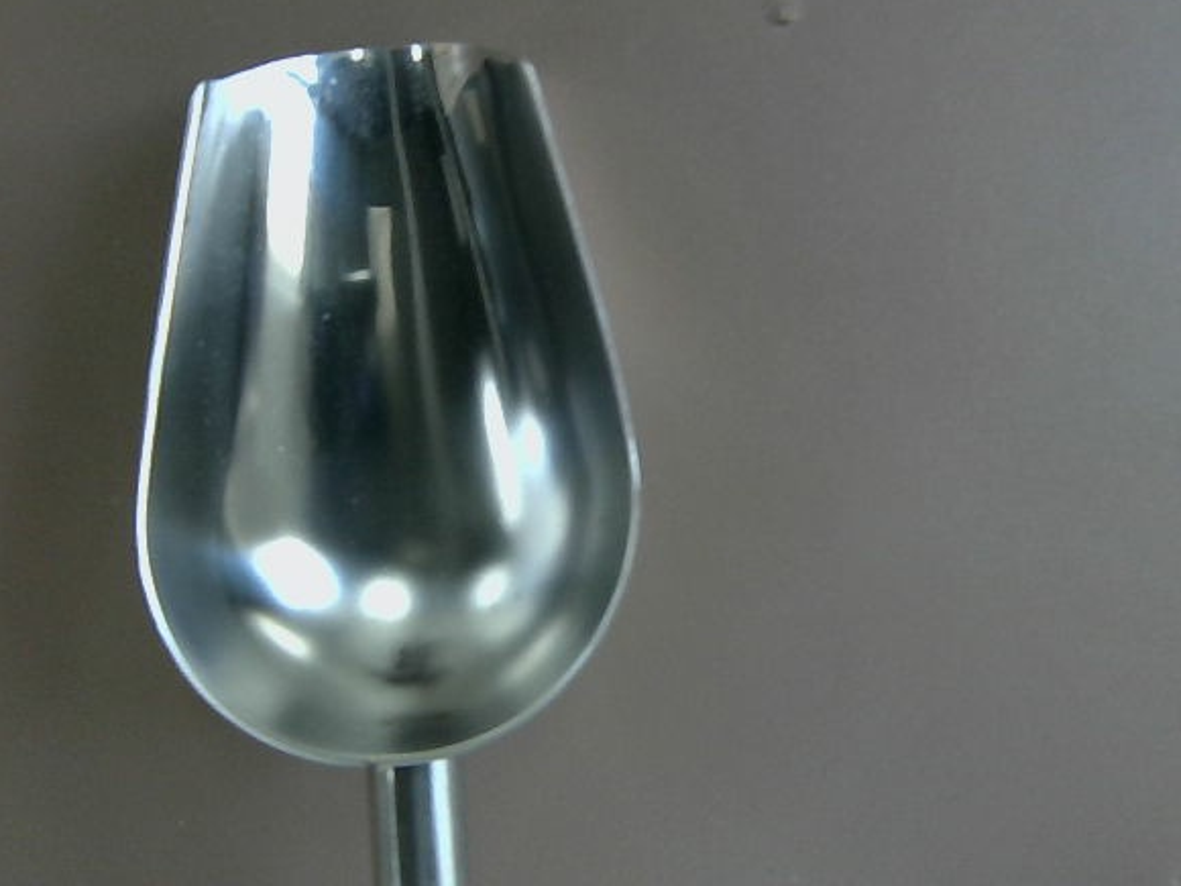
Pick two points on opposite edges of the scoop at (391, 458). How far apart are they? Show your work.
Physical size ≈ 14.5 cm
Endpoints: (360, 764), (434, 44)
Size in pixels = √((434 − 360)² + (764 − 44)²) = 724 px
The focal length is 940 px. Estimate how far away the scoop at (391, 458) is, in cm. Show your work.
Depth = focal length × physical size ÷ size in pixels = 940 × 14.5 ÷ 724 = 18.8 cm
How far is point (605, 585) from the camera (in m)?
0.20
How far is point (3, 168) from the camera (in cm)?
20.4
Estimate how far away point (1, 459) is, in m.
0.21
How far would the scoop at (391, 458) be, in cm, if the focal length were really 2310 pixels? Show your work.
Depth = focal length × physical size ÷ size in pixels = 2310 × 14.5 ÷ 724 = 46.3 cm
